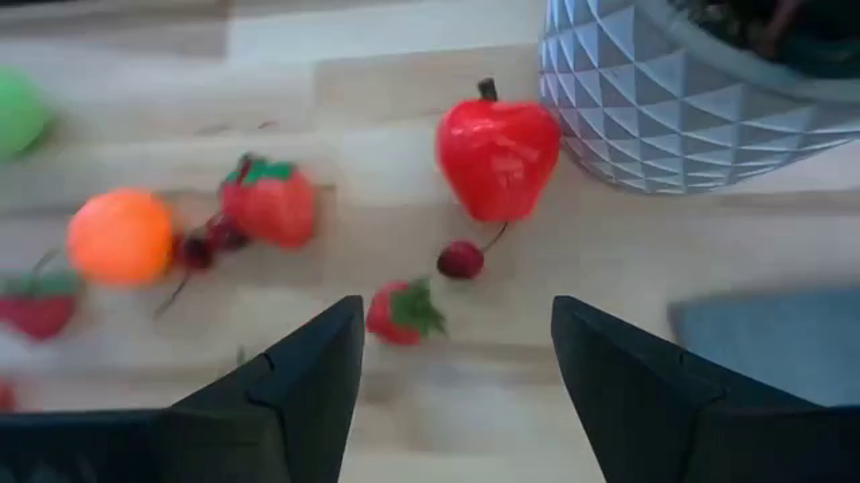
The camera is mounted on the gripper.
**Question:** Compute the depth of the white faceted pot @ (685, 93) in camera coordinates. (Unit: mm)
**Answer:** Around 122 mm.

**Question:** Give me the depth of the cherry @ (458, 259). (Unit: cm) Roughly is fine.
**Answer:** Around 22 cm.

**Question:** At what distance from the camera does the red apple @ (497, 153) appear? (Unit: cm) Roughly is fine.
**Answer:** Around 19 cm.

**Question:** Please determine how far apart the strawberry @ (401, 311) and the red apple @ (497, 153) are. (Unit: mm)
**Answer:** Around 87 mm.

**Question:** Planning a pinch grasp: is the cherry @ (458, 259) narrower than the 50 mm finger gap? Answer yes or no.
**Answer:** Yes.

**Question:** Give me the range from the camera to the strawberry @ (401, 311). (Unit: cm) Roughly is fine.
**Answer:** Around 21 cm.

